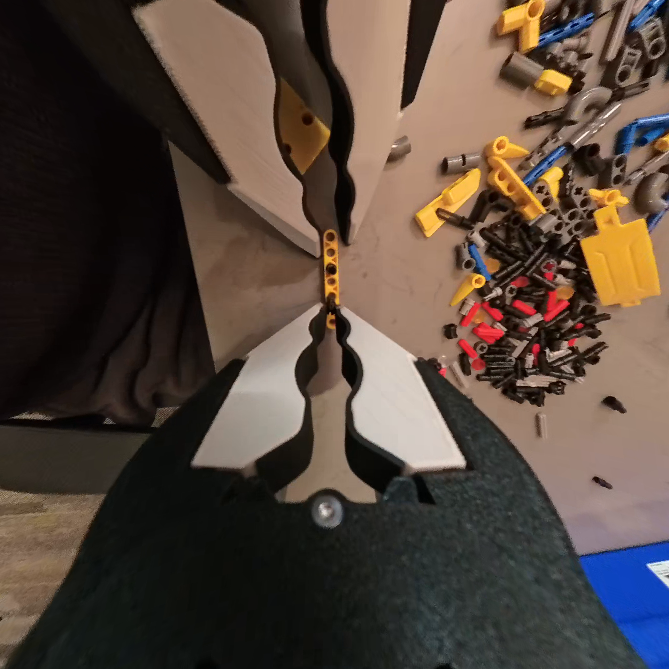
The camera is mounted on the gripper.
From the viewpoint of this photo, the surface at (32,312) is 17.6 cm away.
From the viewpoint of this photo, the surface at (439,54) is 12.8 cm away.
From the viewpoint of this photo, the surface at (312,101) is 13.2 cm away.
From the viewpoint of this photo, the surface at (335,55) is 7.7 cm away.
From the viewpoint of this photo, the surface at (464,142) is 14.2 cm away.
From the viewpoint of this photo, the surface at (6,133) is 13.9 cm away.
